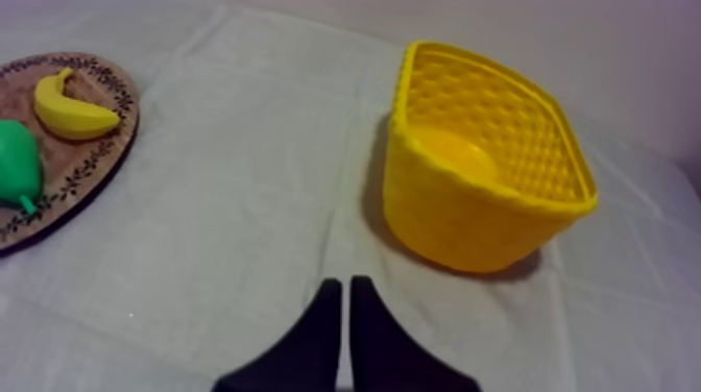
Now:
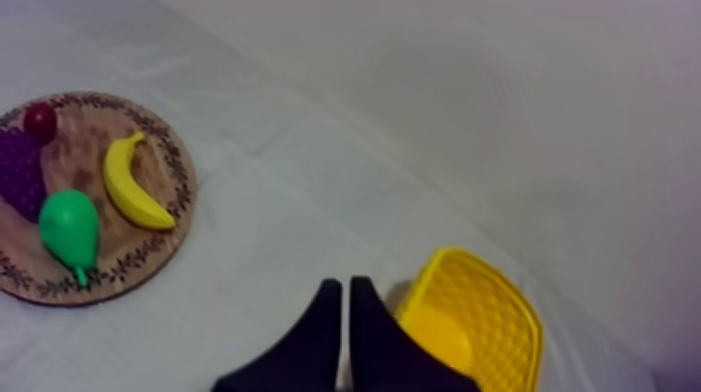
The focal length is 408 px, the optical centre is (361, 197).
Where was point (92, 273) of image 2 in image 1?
[41, 201]
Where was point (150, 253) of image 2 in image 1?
[100, 158]
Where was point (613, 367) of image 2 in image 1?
[642, 167]
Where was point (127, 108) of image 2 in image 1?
[51, 59]
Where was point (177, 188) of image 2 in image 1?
[117, 97]
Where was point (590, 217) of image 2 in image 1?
[553, 18]
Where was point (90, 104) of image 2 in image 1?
[12, 71]
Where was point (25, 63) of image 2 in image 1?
out of view
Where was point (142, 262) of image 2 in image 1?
[93, 169]
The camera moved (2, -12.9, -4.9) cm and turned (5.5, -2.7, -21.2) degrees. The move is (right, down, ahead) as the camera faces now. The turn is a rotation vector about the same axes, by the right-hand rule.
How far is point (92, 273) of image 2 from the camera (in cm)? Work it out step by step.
Match in image 1: (41, 201)
Lens distortion: too large to triangulate
Depth by eye ≈ 30.3 cm
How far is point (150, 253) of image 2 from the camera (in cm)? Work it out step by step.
Match in image 1: (100, 158)
Lens distortion: too large to triangulate
Depth by eye ≈ 34.1 cm
